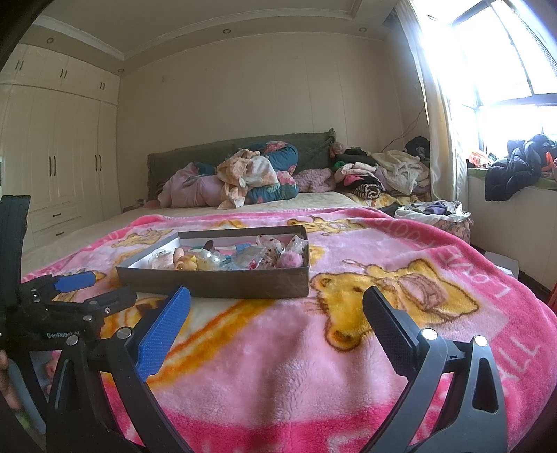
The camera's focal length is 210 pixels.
What's the front-to-back distance from the pink pompom @ 291,260 to the spot at 218,184, relative to the camera?
[A] 1752 mm [B] 1116 mm
[B]
Next: the shallow dark brown box @ 223,284 or the spot at 371,399, which is closer to the camera?
[A] the spot at 371,399 [B] the shallow dark brown box @ 223,284
[A]
How far into the scene is the spot at 421,343, counting from the camera?
[A] 103 mm [B] 33 mm [C] 58 mm
[C]
Out of the spot at 391,391 and the spot at 325,191, which is closer in?
[A] the spot at 391,391 [B] the spot at 325,191
[A]
What's the depth to the spot at 96,203?
[A] 9770 mm [B] 4451 mm [C] 21442 mm [D] 2028 mm
[D]
How far into the scene is the spot at 381,202, counting from the camera?
[A] 1520 mm [B] 2270 mm [C] 3390 mm
[A]
